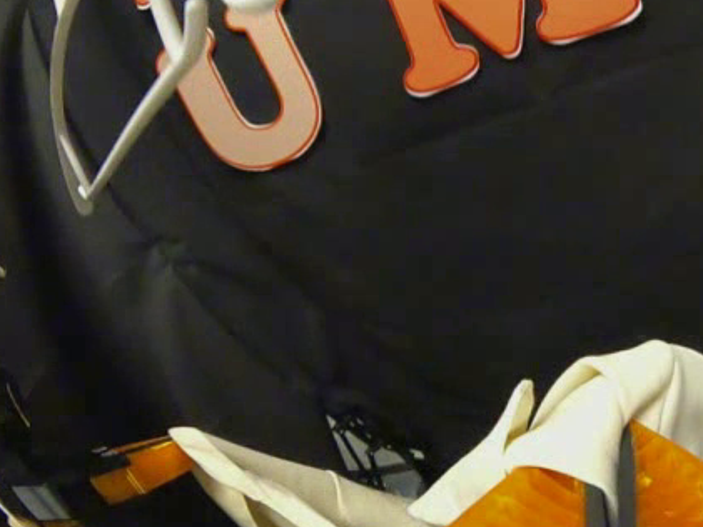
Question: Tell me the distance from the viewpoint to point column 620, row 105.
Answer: Approximately 68.1 cm

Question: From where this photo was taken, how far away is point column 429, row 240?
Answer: Approximately 89.2 cm

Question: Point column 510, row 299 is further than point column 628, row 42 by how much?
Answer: Approximately 26.9 cm

